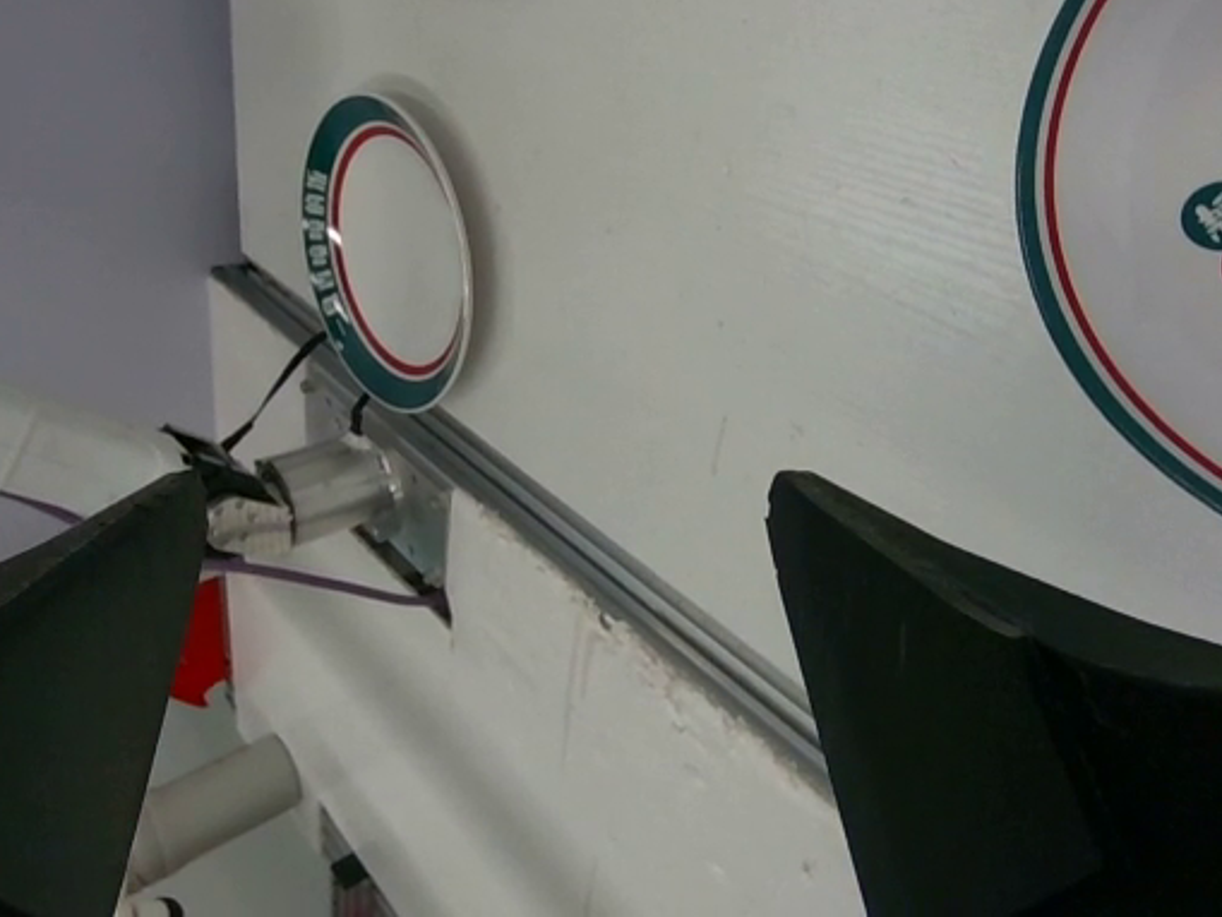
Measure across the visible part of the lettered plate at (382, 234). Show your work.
Actual size ≈ 19.7 cm
Edge pixels: (360, 94), (413, 411)
Apparent size = √((413 − 360)² + (411 − 94)²) = 321 px
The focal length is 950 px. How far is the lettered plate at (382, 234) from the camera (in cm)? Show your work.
Depth = focal length × actual size ÷ apparent size = 950 × 19.7 ÷ 321 = 58.3 cm
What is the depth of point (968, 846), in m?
0.088
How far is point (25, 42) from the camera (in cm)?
70.2
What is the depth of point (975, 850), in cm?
8.6
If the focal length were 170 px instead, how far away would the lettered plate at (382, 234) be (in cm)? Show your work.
Depth = focal length × actual size ÷ apparent size = 170 × 19.7 ÷ 321 = 10.4 cm
